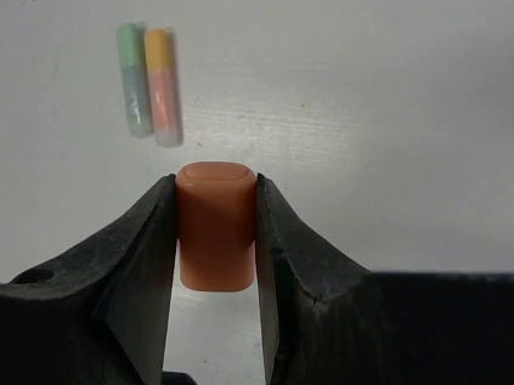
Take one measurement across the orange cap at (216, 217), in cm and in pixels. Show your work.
True size ≈ 4.0 cm
Opposite edges: (216, 162), (216, 290)
Apparent size = 290 - 162 = 128 px
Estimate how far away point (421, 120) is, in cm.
38.9
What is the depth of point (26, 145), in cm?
55.4
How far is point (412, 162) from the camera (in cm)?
38.9
